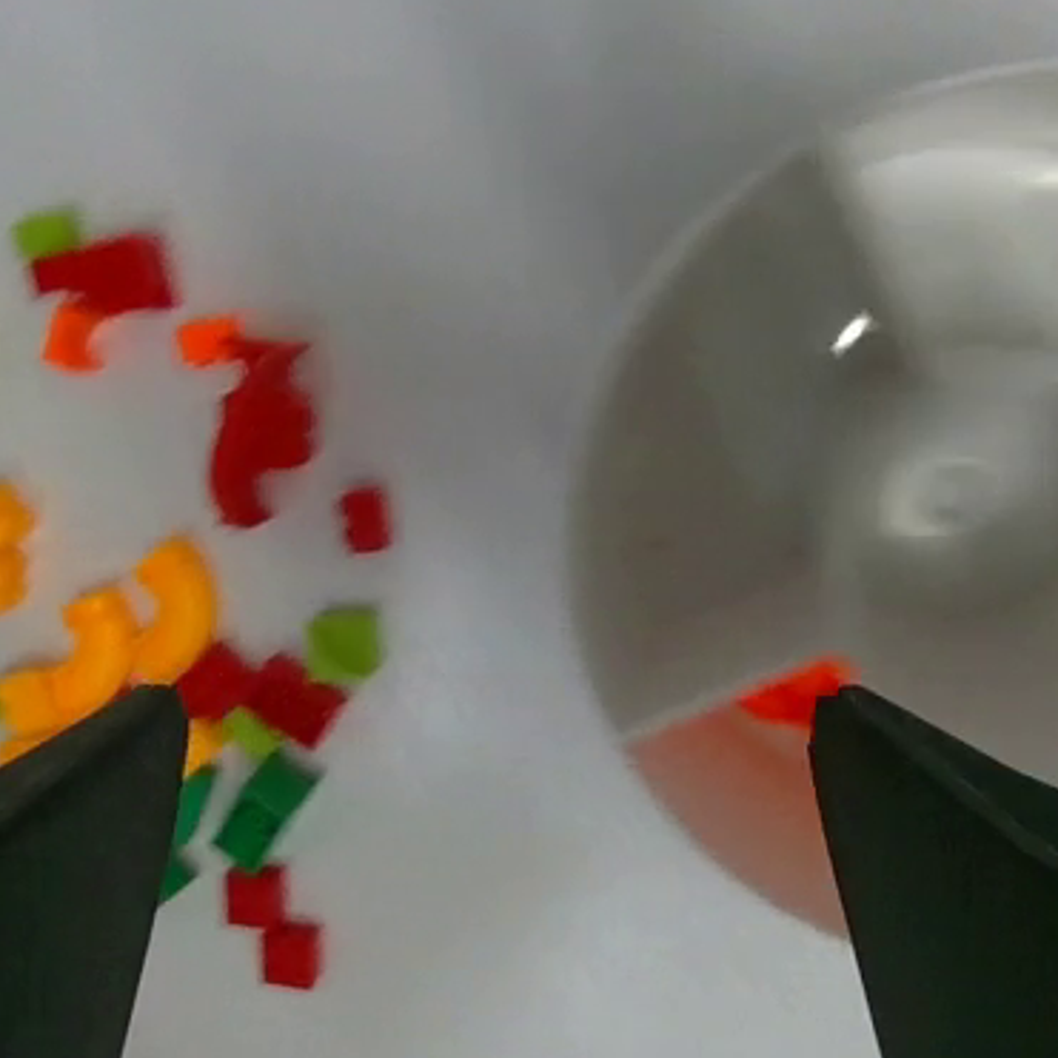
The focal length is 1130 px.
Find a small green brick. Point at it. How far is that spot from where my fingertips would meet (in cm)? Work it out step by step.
Where the fingertips would meet: at (495, 713), depth ~ 14.9 cm
Small green brick: at (44, 235), depth ~ 29.1 cm
Forward = object depth - fingertip depth = 29.1 - 14.9 = 14.2 cm
Right of the fingertips ~ -12.1 cm
Down from the fingertips ~ -10.4 cm
Straight-line distance = sqrt(forward**2 + right**2 + down**2) = sqrt(14.2**2 + (-12.1)**2 + (-10.4)**2) = 21.4 cm
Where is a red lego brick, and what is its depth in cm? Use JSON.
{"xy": [252, 894], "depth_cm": 32.1}
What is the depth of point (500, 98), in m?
0.265
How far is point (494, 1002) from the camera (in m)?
0.318
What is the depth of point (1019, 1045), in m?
0.090
